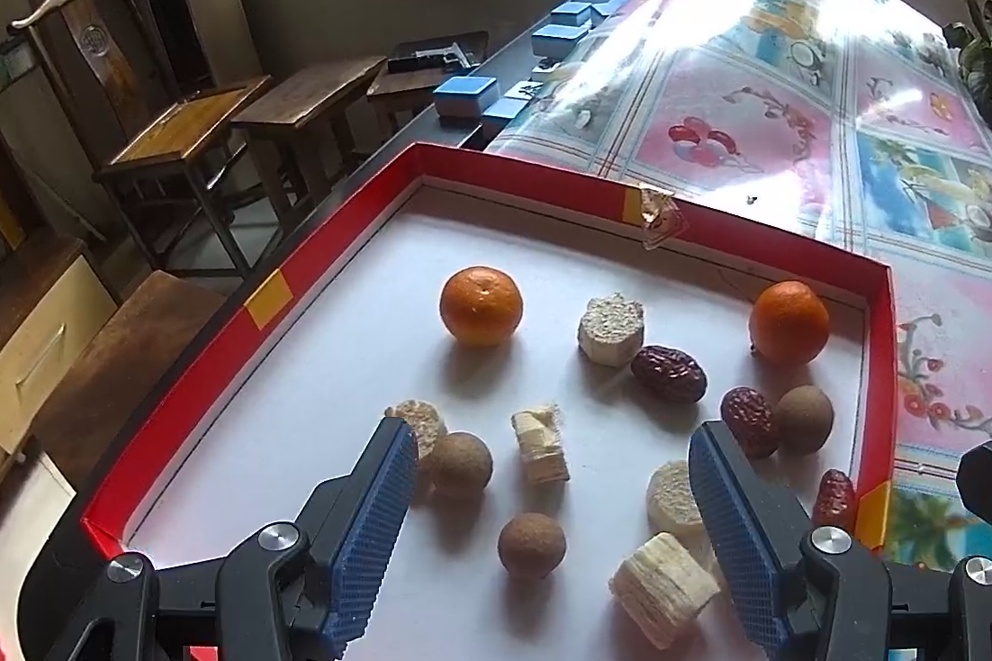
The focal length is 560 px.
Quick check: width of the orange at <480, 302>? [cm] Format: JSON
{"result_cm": 3}
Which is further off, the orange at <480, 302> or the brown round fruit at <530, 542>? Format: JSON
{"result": "orange"}
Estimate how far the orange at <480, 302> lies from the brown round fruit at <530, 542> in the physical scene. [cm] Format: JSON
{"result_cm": 10}
